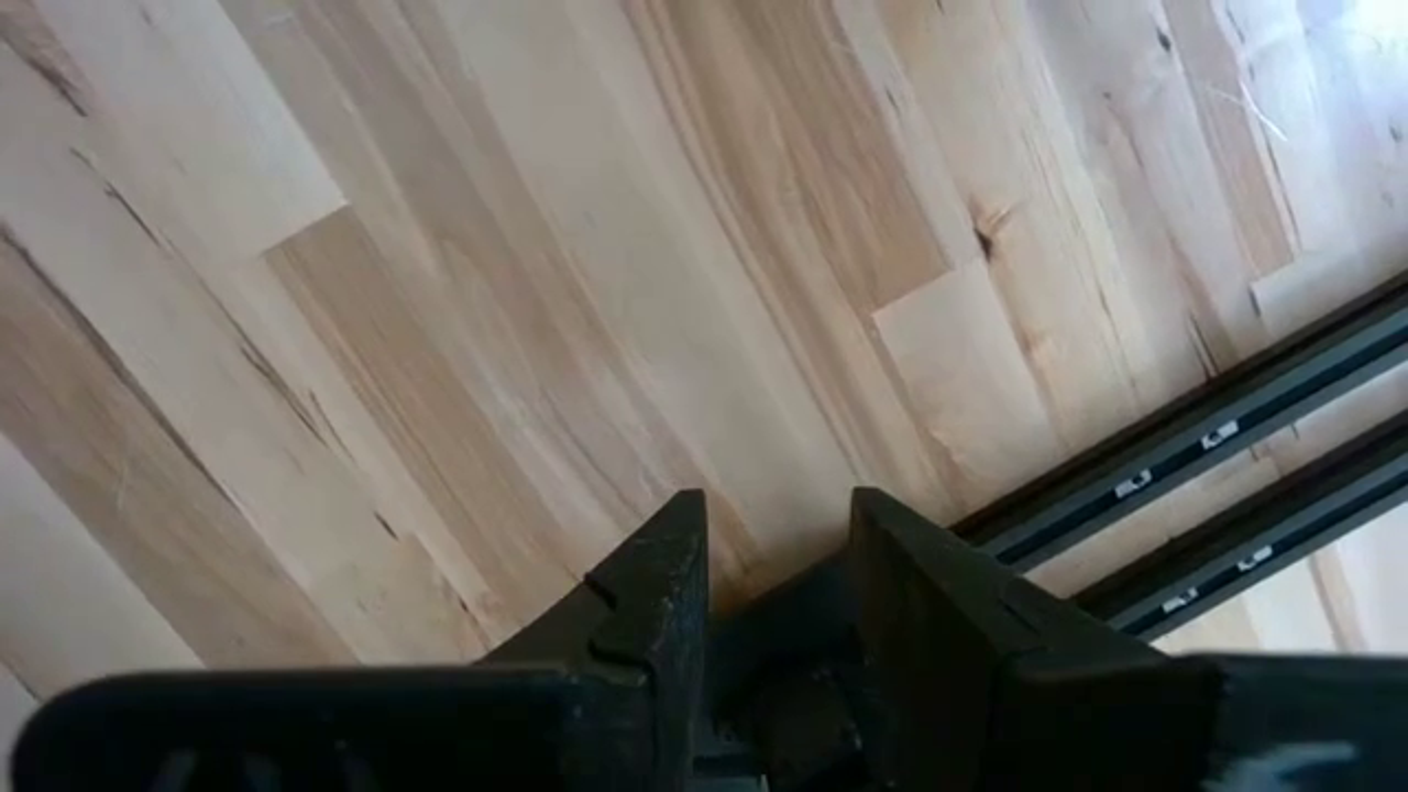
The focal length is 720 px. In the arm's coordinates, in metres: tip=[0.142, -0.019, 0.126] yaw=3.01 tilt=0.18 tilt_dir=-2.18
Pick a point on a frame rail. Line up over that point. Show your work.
Frame rail: at (1200, 449)
Going straight down, the gripper lands at: (715, 369)
Offset right in the image ≈ 0.179 m
Offset up in the image ≈ -0.031 m
Image right, in the arm's axes = (cos(yaw), sin(yaw)) = (cos(3.01), sin(3.01)) = (-0.991, 0.131)
Image up, in the arm's axes = (-sin(yaw), cos(yaw)) = (-0.131, -0.991)
Move = offset right × image right + offset up × image up = 0.179 × (-0.991, 0.131) + (-0.031) × (-0.131, -0.991) = (-0.173, 0.054) m
Goal = tip + move = (0.142, -0.019) + (-0.173, 0.054) = (-0.031, 0.035) m
Length of the move = √((-0.173)² + 0.054²) = 0.181 m
Already lined up (within 0.02 m)? 0.181 ≥ 0.02, so no
